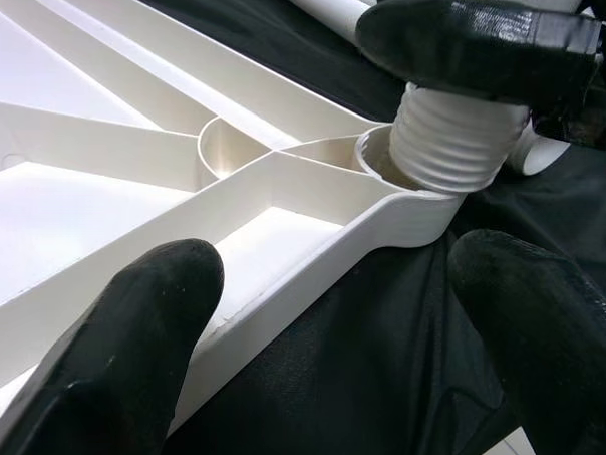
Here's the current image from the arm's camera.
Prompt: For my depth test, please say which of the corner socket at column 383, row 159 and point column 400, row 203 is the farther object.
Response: It would be the corner socket at column 383, row 159.

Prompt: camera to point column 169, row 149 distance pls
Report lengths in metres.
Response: I'd estimate 0.183 metres.

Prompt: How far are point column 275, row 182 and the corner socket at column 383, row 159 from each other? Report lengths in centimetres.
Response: They're about 5.3 centimetres apart.

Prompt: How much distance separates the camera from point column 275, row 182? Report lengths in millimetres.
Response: About 181 millimetres.

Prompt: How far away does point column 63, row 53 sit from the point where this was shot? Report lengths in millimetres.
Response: That's 271 millimetres.

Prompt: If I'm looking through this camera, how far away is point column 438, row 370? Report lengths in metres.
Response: It's roughly 0.155 metres from the lens.

